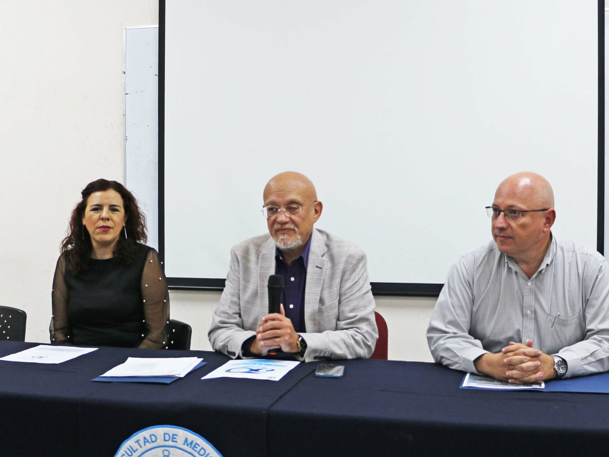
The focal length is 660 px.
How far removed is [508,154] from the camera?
3339mm

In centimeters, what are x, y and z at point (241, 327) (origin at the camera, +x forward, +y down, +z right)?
(240, 36, -23)

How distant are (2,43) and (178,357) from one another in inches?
107

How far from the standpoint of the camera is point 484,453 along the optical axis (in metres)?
1.44

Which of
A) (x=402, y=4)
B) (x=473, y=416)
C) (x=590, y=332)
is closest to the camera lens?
(x=473, y=416)

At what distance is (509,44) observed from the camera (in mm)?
3333

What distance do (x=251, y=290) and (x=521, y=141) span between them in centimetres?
171

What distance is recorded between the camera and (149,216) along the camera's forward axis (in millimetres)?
3745

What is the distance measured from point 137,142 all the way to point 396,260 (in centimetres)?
160

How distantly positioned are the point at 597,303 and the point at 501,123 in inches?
58.4

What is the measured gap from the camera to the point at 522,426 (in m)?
1.43

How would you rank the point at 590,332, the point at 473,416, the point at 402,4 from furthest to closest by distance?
the point at 402,4 → the point at 590,332 → the point at 473,416

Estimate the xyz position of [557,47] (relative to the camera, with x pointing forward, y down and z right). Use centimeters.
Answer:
(328, -89, 125)

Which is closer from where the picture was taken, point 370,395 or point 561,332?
point 370,395

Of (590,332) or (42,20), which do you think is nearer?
(590,332)

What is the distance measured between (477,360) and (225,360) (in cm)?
79

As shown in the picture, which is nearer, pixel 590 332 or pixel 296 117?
pixel 590 332

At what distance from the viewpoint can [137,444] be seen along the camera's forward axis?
160 centimetres

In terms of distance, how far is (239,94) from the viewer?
11.9ft

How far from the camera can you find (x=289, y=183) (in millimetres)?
2336

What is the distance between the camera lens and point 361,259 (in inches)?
95.6

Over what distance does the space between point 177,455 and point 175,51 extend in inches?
104

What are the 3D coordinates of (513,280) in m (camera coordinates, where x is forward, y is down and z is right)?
(2.15, 0.17, 0.68)
